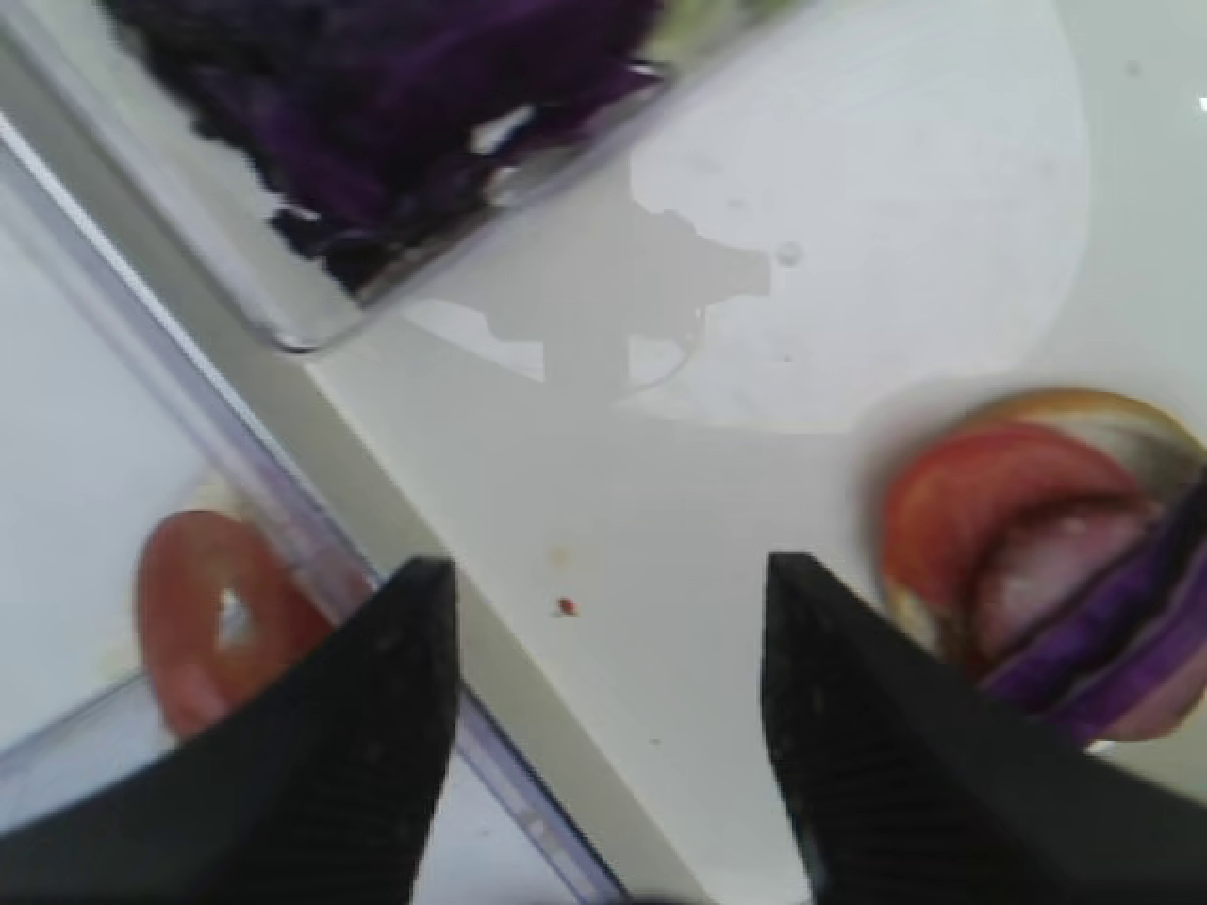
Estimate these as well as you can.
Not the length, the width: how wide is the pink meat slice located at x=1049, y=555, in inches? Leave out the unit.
0.8

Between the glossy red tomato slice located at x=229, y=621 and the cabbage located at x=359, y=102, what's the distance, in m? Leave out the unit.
0.116

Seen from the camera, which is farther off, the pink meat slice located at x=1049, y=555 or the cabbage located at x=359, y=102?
pink meat slice

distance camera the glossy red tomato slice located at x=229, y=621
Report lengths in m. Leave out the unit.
0.207

